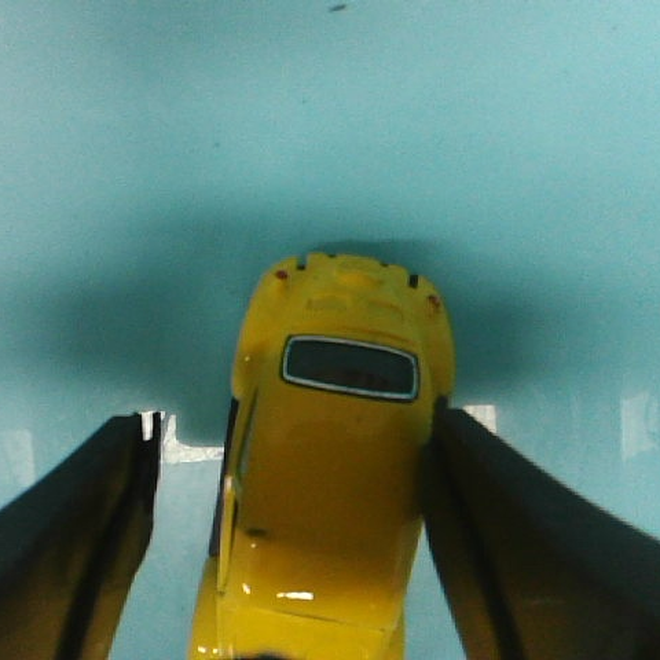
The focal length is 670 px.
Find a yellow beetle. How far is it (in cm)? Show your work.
Location: (343, 371)
Endpoints: (226, 449), (414, 479)
Span in the image = √((414 − 226)² + (479 − 449)²) = 190 px
Physical span ≈ 3.4 cm
Distance from the camera = focal length × physical span ÷ span in the image = 670 × 3.4 ÷ 190 = 12.0 cm
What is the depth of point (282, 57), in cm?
15.8
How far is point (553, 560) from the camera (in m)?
0.08
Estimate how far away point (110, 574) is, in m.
0.10
